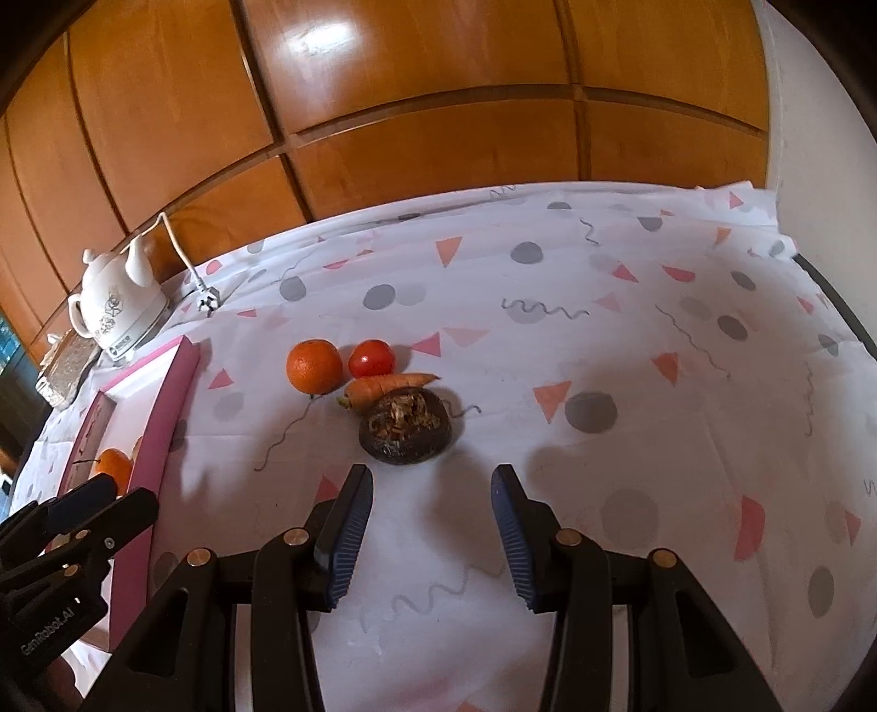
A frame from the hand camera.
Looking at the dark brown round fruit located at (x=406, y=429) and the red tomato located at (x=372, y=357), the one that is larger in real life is the dark brown round fruit.
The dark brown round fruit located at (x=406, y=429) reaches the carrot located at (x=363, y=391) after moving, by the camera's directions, 2.7 centimeters to the left, 1.7 centimeters up and 3.2 centimeters forward.
